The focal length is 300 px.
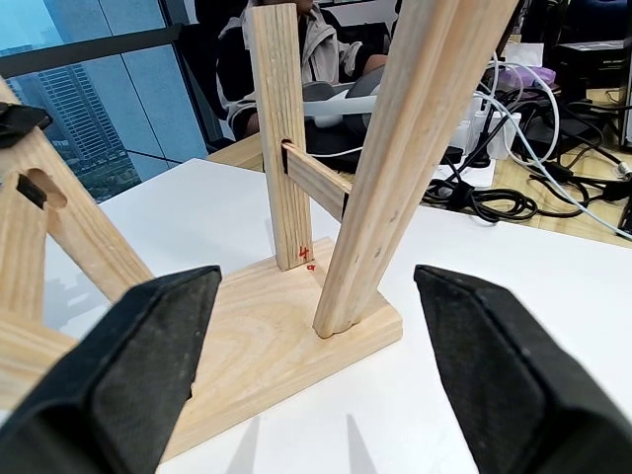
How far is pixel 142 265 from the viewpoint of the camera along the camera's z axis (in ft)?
0.786

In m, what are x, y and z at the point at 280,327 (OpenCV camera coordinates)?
(-0.029, 0.060, 0.246)

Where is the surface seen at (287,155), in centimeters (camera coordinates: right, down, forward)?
(-2.2, -7.6, 23.0)

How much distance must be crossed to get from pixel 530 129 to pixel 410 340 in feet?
1.689

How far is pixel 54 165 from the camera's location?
194 mm

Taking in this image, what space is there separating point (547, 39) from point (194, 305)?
1145 mm

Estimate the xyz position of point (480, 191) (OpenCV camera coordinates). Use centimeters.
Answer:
(21.6, -8.4, 39.5)

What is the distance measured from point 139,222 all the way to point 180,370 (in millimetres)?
457

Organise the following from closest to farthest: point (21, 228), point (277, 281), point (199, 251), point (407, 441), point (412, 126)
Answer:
point (412, 126)
point (21, 228)
point (407, 441)
point (277, 281)
point (199, 251)

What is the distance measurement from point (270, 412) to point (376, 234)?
15.5 cm

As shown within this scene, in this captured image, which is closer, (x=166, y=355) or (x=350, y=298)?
(x=166, y=355)

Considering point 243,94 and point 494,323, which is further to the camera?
point 243,94

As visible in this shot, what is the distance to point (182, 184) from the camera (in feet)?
1.810

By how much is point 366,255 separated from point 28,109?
0.742ft

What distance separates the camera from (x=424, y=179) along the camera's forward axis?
14.3 cm

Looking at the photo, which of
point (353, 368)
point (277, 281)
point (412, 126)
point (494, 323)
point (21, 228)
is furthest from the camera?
point (277, 281)

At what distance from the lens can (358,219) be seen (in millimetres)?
150

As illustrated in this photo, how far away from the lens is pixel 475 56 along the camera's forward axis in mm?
103

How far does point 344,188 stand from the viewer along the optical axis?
0.185 meters

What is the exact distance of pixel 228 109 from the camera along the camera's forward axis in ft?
3.417

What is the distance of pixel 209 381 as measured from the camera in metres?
0.216

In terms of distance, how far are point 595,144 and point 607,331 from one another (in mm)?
424

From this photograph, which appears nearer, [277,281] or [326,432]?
[326,432]
